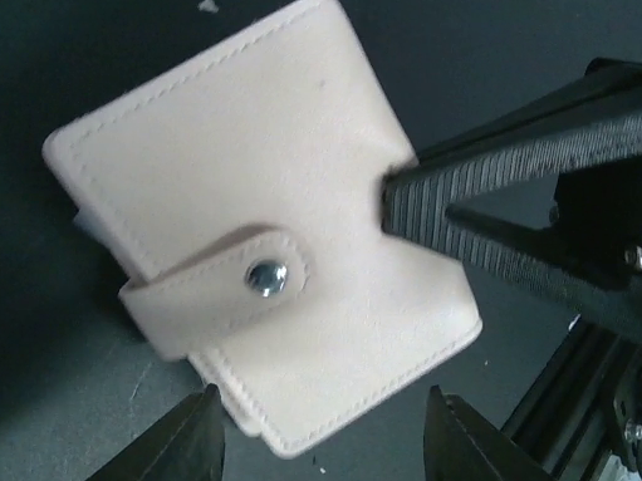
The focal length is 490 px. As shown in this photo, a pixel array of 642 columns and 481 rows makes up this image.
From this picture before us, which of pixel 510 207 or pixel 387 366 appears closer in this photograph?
pixel 387 366

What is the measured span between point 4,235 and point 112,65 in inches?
2.11

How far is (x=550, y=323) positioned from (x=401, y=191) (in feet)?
0.68

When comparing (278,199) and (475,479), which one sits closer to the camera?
(475,479)

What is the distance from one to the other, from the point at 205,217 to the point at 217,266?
12mm

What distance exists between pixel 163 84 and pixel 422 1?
159 millimetres

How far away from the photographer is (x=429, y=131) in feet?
0.72

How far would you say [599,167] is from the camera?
0.439 feet

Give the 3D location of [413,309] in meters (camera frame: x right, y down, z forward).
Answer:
(0.026, 0.019, 0.137)

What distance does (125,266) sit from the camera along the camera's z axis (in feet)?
0.38

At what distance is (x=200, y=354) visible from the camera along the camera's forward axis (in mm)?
123

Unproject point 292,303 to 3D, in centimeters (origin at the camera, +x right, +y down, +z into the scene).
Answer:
(-0.7, 1.6, 12.4)

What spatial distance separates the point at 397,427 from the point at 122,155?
0.15m

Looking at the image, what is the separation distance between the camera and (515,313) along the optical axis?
259mm

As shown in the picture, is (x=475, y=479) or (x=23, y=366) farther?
(x=23, y=366)

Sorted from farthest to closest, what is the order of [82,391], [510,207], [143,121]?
[510,207] → [82,391] → [143,121]

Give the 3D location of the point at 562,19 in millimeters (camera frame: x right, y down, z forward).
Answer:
(151, -139, 309)

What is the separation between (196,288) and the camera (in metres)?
0.11

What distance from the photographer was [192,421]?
0.251ft

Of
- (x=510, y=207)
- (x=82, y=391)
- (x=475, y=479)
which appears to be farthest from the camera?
(x=510, y=207)

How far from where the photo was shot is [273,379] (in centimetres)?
12.8

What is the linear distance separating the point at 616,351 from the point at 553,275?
10.27 inches

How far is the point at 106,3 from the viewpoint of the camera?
13.5 centimetres
